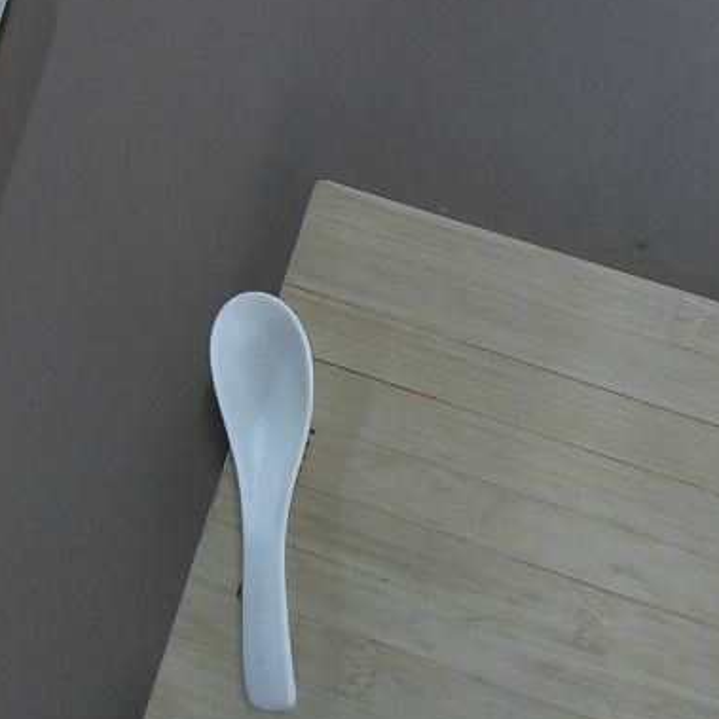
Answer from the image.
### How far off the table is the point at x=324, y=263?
17 millimetres

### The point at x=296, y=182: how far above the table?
0 millimetres

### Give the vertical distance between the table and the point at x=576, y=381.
17 millimetres

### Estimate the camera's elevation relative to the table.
330 millimetres

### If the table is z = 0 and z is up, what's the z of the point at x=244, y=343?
31 millimetres

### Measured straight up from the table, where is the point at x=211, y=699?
17 millimetres

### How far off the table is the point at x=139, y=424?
0 millimetres

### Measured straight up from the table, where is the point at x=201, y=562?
16 millimetres

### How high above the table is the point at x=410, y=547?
17 millimetres

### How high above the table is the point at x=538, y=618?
16 millimetres

